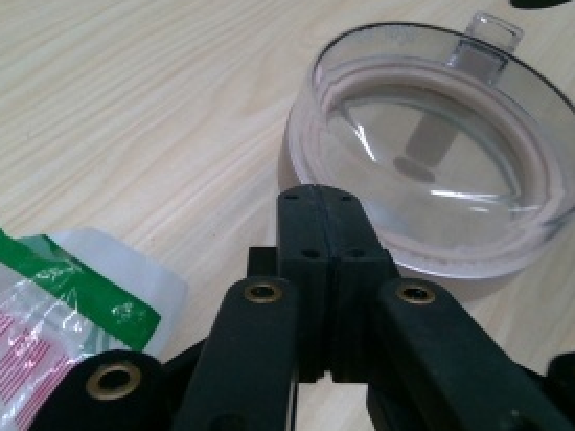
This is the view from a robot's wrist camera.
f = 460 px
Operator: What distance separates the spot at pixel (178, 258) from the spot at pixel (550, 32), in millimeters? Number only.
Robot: 330
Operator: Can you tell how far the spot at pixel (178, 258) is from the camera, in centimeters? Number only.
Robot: 20.1
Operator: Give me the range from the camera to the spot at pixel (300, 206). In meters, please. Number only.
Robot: 0.102
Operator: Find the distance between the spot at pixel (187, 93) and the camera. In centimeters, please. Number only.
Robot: 25.9
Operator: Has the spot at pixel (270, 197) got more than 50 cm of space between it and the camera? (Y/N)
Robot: N
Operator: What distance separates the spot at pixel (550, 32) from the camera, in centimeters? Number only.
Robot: 34.8
